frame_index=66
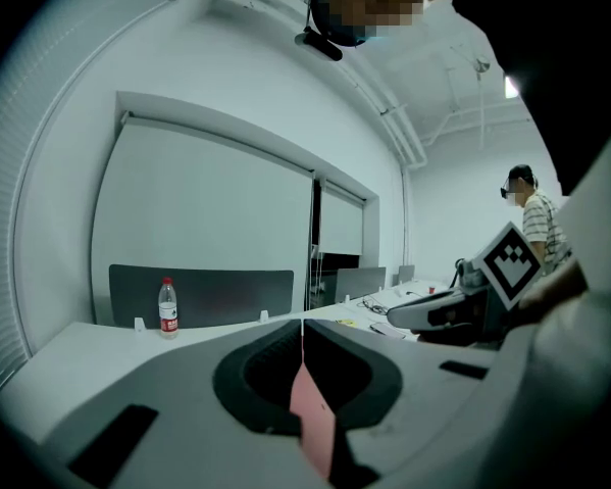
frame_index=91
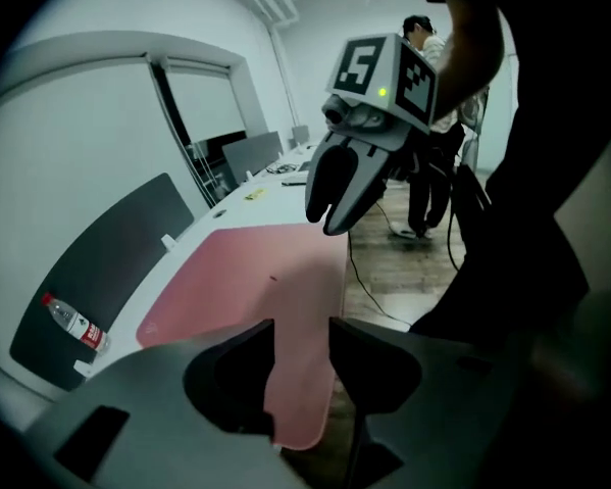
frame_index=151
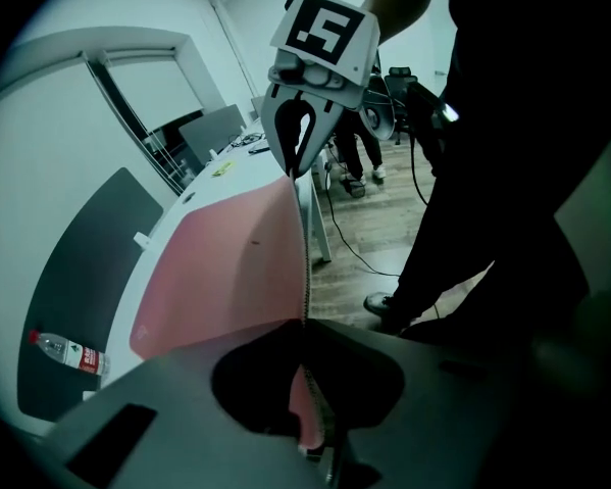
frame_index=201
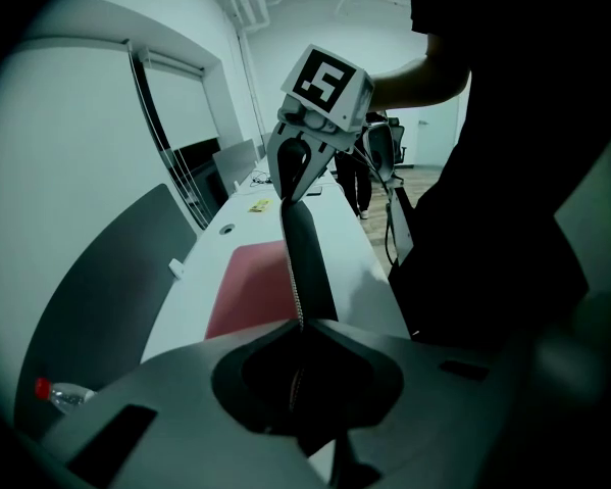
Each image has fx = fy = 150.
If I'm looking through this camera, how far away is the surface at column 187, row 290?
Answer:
362 mm
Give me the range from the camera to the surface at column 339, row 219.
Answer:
503 mm
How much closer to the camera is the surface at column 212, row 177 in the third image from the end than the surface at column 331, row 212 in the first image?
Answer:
440 mm
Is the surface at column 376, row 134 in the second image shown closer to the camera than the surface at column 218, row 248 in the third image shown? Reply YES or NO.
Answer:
YES
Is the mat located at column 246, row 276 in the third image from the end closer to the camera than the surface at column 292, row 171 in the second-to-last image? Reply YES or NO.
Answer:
NO
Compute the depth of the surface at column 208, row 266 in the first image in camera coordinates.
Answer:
698 mm
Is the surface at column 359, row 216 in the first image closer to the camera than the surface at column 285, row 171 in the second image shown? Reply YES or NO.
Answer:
NO
